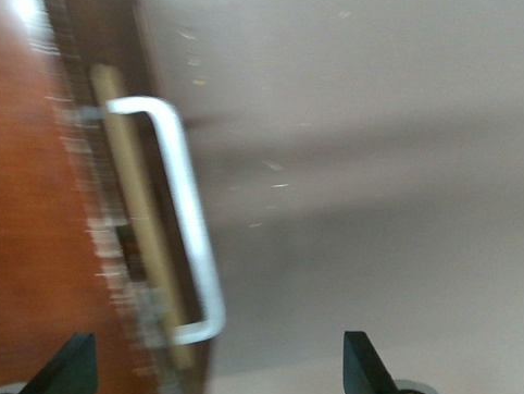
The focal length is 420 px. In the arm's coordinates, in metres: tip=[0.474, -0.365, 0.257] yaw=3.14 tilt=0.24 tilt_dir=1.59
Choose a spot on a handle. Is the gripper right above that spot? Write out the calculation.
Handle: pixel (163, 113)
Going straight down, the gripper lands at: (234, 164)
Offset right in the image ≈ -0.035 m
Offset up in the image ≈ 0.076 m
Image right, in the arm's axes = (cos(yaw), sin(yaw)) = (cos(3.14), sin(3.14)) = (-1.000, 0.002)
Image up, in the arm's axes = (-sin(yaw), cos(yaw)) = (-0.002, -1.000)
Move = offset right × image right + offset up × image up = -0.035 × (-1.000, 0.002) + 0.076 × (-0.002, -1.000) = (0.035, -0.076) m
Target = tip + move = (0.474, -0.365) + (0.035, -0.076) = (0.509, -0.441) m
Distance to move = √(0.035² + (-0.076)²) = 0.084 m
Lined up (within 0.02 m)? 0.084 ≥ 0.02, so no
